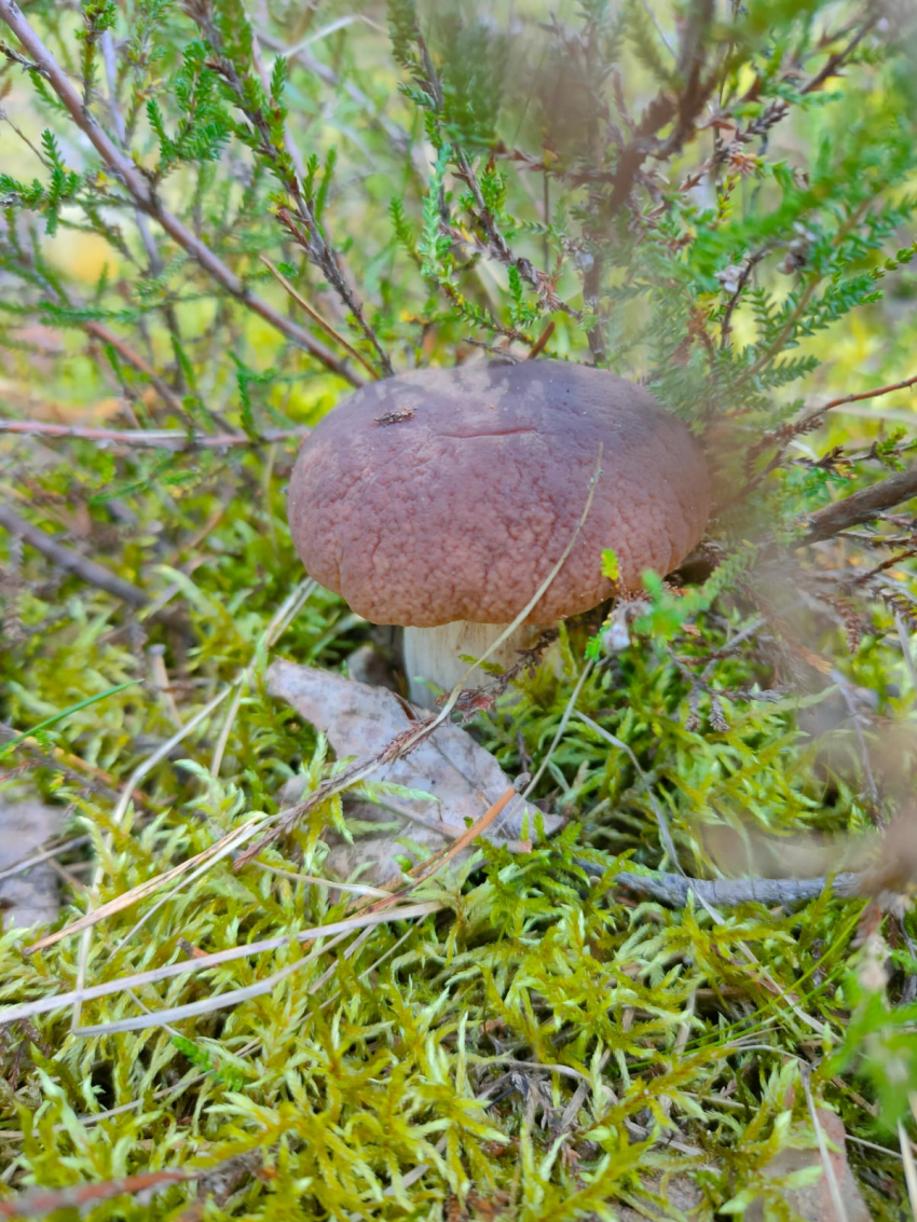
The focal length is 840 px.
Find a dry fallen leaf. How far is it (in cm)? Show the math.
Location: (419, 771)
Edge pixels: (267, 676), (509, 839)
Size in pixels = √((509 − 267)² + (839 − 676)²) = 292 px
Physical size ≈ 5.9 cm
Distance from the camera = focal length × physical size ÷ size in pixels = 840 × 5.9 ÷ 292 = 17.0 cm
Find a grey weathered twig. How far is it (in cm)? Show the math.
Location: (736, 890)
Edge pixels: (583, 863), (861, 890)
Size in pixels = √((861 − 583)² + (890 − 863)²) = 279 px
Physical size ≈ 5.0 cm
Distance from the camera = focal length × physical size ÷ size in pixels = 840 × 5.0 ÷ 279 = 15.1 cm
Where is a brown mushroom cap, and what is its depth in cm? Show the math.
Location: (494, 493)
Edge pixels: (289, 511), (703, 470)
Size in pixels = √((703 − 289)² + (511 − 470)²) = 416 px
Physical size ≈ 7.2 cm
Distance from the camera = focal length × physical size ÷ size in pixels = 840 × 7.2 ÷ 416 = 14.5 cm
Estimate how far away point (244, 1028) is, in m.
0.139
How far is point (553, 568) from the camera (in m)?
0.137
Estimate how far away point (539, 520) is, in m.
0.138
